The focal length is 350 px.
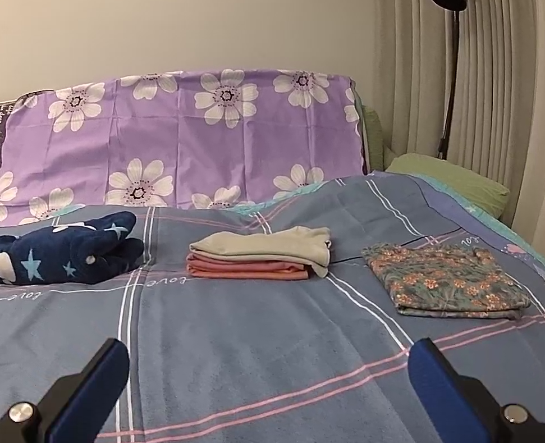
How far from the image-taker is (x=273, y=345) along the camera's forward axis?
366 millimetres

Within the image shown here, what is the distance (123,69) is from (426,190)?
3.742ft

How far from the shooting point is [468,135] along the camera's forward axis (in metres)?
1.083

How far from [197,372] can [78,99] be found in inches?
43.37

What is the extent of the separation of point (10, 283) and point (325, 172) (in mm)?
1084

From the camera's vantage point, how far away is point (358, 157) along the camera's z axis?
4.329ft

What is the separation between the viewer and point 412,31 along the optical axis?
4.101 feet

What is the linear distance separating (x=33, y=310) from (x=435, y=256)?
0.680m

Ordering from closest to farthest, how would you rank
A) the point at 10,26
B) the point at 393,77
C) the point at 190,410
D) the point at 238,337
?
the point at 190,410
the point at 238,337
the point at 10,26
the point at 393,77

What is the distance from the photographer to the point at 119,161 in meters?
1.076

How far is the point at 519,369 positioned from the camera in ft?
0.991

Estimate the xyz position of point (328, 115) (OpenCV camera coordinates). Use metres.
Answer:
(0.215, -0.411, 1.285)

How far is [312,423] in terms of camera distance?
265mm

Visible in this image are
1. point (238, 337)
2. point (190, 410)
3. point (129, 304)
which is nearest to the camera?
point (190, 410)

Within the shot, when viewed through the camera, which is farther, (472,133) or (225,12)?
(225,12)

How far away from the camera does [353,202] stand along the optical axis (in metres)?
0.846

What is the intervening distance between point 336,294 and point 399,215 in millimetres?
423

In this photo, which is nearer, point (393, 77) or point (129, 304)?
point (129, 304)

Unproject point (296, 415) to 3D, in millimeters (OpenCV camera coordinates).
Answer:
(22, 175, 276)

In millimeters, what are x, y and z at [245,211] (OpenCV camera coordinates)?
(-72, -28, 927)

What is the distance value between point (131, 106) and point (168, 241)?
62.0 centimetres

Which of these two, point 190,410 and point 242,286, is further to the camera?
point 242,286

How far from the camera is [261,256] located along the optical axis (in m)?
0.521
